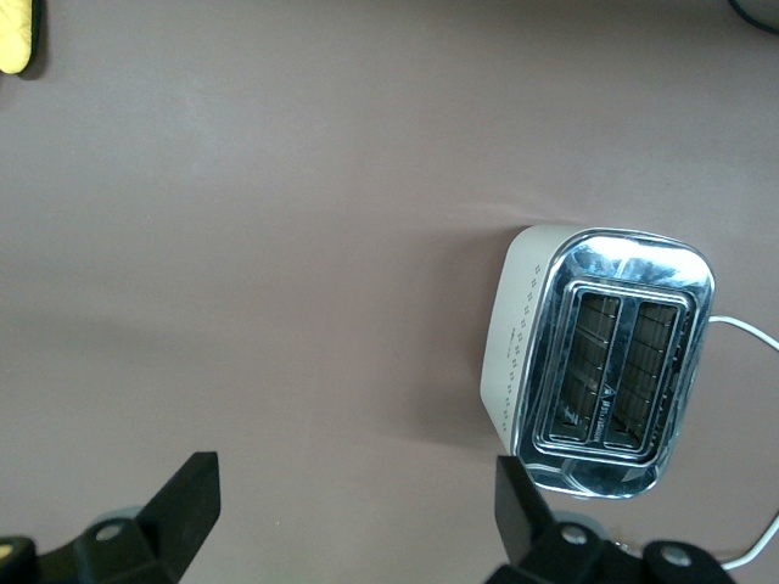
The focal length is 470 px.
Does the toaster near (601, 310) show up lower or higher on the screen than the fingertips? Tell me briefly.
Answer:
In the camera image, the toaster near (601, 310) appears higher than the fingertips.
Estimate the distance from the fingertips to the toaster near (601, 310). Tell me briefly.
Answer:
332 millimetres away.
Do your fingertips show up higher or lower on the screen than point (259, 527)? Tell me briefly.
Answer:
In the photo, the fingertips appear higher than point (259, 527).
